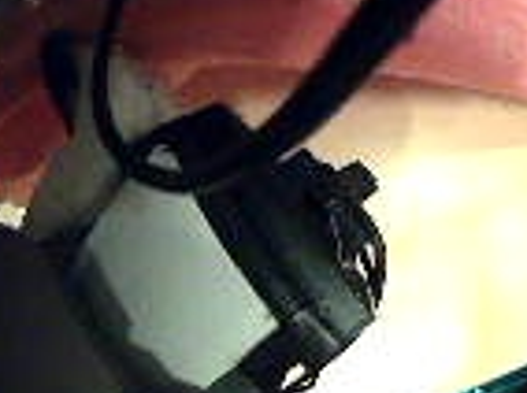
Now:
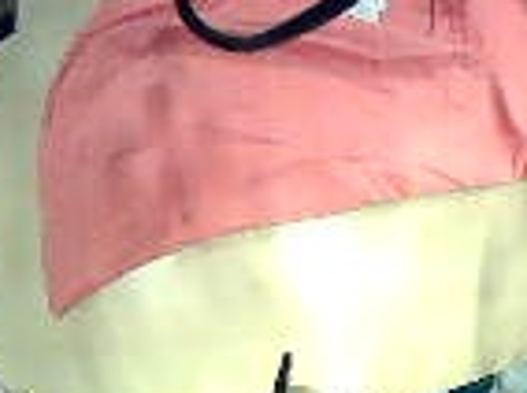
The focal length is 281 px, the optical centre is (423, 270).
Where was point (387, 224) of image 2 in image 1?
[469, 104]
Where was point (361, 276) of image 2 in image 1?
[443, 190]
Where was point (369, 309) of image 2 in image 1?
[461, 241]
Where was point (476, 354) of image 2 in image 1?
out of view
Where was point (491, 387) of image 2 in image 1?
out of view
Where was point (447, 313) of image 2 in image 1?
out of view
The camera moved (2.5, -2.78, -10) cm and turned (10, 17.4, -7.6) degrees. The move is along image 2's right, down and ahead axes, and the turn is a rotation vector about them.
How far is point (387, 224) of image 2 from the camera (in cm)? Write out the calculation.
In image 1: (469, 104)
Lens distortion: too large to triangulate
Depth by eye ≈ 28.1 cm
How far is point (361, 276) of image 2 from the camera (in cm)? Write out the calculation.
In image 1: (443, 190)
Lens distortion: small
Corrected for the turn = (443, 190) rotated by (-10, -17.4, 7.6) degrees = (364, 238)
Parallax in y = 238 − 276 = -38 px
Pixels from centre = 238 − 270 = -32 px
Depth = (focal length × move down − pixels from centre × move ahead) ÷ parallax = (281 × (-2.78) − (-32) × (-10)) ÷ (-38) = (-781.18 − 320) ÷ (-38) = -1101.18 ÷ (-38) = 29.0 cm
